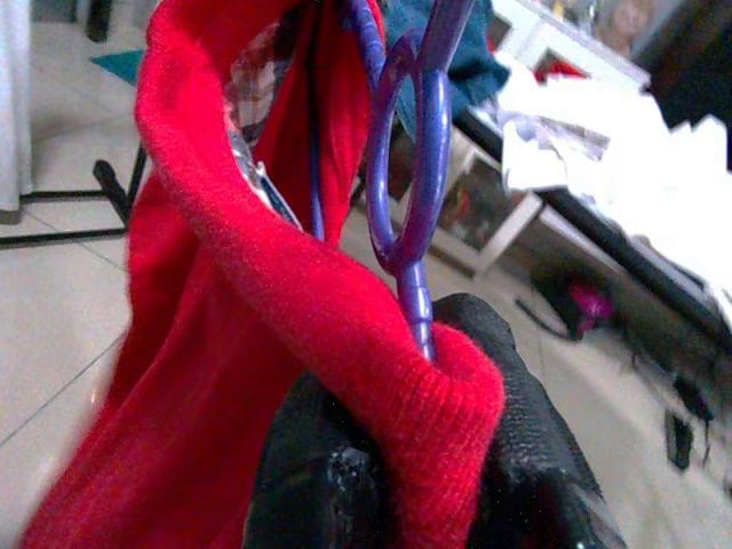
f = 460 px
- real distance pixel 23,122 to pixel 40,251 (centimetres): 25.8
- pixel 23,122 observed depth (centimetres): 91.7
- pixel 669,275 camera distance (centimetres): 45.4
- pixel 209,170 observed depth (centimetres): 8.4
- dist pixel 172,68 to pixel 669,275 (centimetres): 49.4
